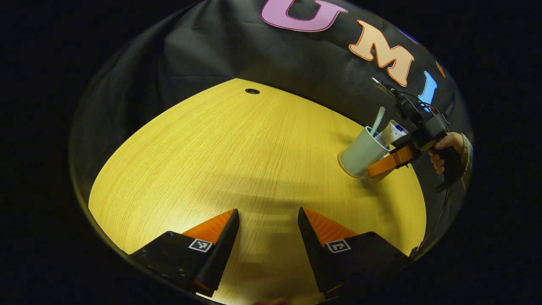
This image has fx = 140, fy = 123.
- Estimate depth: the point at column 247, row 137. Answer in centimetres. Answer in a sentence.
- The z-distance from the camera to the point at column 247, row 137 is 24.5 cm.
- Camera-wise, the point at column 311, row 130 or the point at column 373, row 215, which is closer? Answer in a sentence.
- Between the point at column 311, row 130 and the point at column 373, row 215, the lens is nearest to the point at column 373, row 215.
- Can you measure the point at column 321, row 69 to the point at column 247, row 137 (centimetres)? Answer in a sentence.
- As the crow flies, the point at column 321, row 69 to the point at column 247, row 137 is 44.7 cm.
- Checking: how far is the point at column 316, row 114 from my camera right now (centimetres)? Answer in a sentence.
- The camera sees the point at column 316, row 114 at a depth of 43.5 cm.
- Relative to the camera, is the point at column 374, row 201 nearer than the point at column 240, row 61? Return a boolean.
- True
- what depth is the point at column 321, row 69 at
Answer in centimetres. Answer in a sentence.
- From where the picture was taken, the point at column 321, row 69 is about 40.0 cm away.
